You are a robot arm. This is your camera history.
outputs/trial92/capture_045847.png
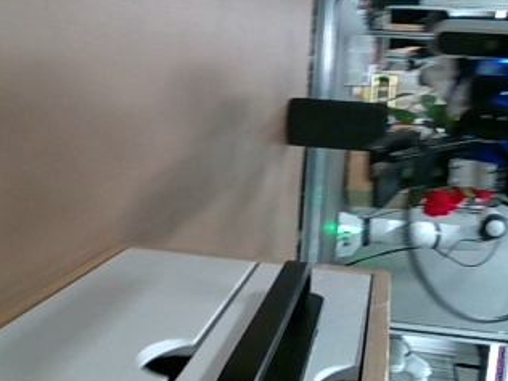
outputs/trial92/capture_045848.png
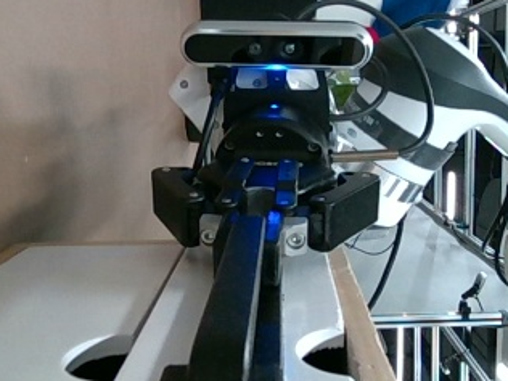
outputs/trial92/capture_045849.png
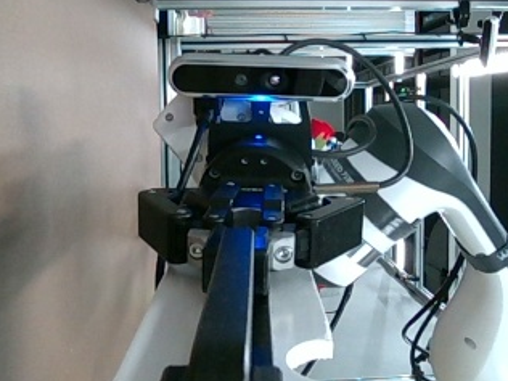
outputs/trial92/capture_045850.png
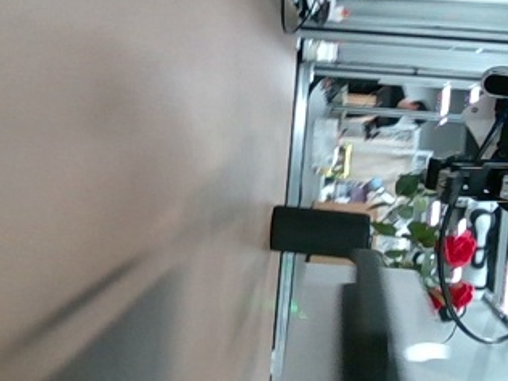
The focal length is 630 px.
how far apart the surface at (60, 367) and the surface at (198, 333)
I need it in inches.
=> 13.4 in
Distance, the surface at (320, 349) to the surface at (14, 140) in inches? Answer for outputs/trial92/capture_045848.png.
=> 10.5 in
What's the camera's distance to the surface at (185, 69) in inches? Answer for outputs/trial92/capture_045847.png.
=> 24.0 in
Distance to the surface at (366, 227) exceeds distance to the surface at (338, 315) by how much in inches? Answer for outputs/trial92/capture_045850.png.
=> 34.8 in
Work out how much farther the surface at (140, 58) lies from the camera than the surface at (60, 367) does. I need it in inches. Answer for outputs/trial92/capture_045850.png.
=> 2.9 in
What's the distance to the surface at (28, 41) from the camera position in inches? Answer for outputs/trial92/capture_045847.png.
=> 13.5 in
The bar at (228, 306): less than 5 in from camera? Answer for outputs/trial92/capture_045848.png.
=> nope
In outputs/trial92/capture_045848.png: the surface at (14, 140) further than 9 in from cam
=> yep
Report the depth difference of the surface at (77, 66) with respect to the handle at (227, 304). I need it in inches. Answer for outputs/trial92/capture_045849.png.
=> 18.7 in
